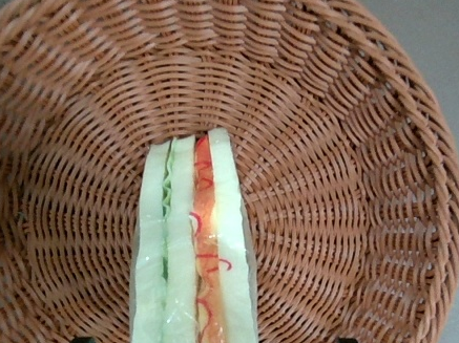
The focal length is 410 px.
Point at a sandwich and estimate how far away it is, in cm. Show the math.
Position in the image: (191, 295)
Opposite edges: (131, 295), (255, 295)
Span in the image = 255 - 131 = 124 px
Physical span ≈ 5.3 cm
Distance = focal length × physical span / span in the image = 410 × 5.3 / 124 = 17.5 cm
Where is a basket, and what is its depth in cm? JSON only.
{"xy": [363, 170], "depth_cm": 25.4}
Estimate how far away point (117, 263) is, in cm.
25.3
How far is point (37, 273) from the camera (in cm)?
25.2
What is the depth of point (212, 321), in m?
0.163
